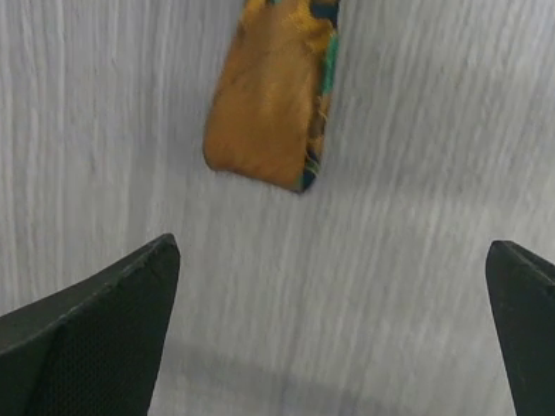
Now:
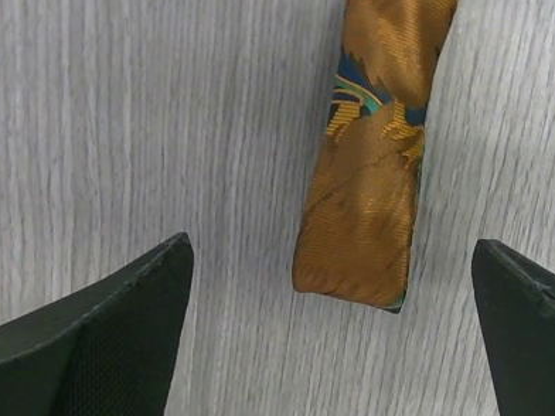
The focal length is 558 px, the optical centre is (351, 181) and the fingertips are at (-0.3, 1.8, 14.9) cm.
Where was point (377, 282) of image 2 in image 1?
[278, 163]
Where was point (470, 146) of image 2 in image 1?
[384, 45]
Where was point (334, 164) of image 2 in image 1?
[242, 49]
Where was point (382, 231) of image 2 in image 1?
[285, 115]
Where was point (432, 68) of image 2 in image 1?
out of view
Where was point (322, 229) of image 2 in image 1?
[227, 110]
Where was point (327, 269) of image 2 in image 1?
[233, 147]
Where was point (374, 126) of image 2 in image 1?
[278, 14]
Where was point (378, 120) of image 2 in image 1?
[282, 9]
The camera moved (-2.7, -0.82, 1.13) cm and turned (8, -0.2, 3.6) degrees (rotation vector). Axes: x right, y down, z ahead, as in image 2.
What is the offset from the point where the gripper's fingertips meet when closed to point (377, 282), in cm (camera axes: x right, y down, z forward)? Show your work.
Match in image 1: (278, 163)
Lens distortion: small
With the camera's turn undone = (278, 163) rotated by (-8, 0.2, -3.6) degrees = (281, 246)
Parallax in x = 281 − 377 = -96 px
Pixels from centre = 281 − 351 = -70 px
Depth = (focal length × move right − pixels from centre × move ahead) / parallax = (558 × (-2.7) − (-70) × 1.13) / (-96) = (-1506.6 − (-79.1)) / (-96) = -1427.5 / (-96) = 14.9 cm
Right of the camera = (x − centre x) × depth / focal length = (377 − 351) × 14.9 / 558 = 0.7 cm
Down from the camera = (y − centre y) × depth / focal length = (282 − 181) × 14.9 / 558 = 2.7 cm
From the fingertips = (right, down, depth) − fingertips = (0.7, 2.7, 14.9) − (-0.3, 1.8, 14.9) = (1.0, 0.9, 0.0) cm
Between the fingers? yes
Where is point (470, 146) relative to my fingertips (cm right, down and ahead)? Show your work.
Match in image 1: (384, 45)
Lens distortion: small
With the camera's turn undone = (384, 45) rotated by (-8, 0.2, -3.6) degrees = (379, 123)
Parallax in x = 379 − 470 = -91 px
Pixels from centre = 379 − 351 = 28 px
Depth = (focal length × move right − pixels from centre × move ahead) / parallax = (558 × (-2.7) − 28 × 1.13) / (-91) = (-1506.6 − 31.64) / (-91) = -1538.24 / (-91) = 16.9 cm
Right of the camera = (x − centre x) × depth / focal length = (470 − 351) × 16.9 / 558 = 3.6 cm
Down from the camera = (y − centre y) × depth / focal length = (146 − 181) × 16.9 / 558 = -1.1 cm
From the fingertips = (right, down, depth) − fingertips = (3.6, -1.1, 16.9) − (-0.3, 1.8, 14.9) = (3.9, -2.9, 2.0) cm
Between the fingers? no
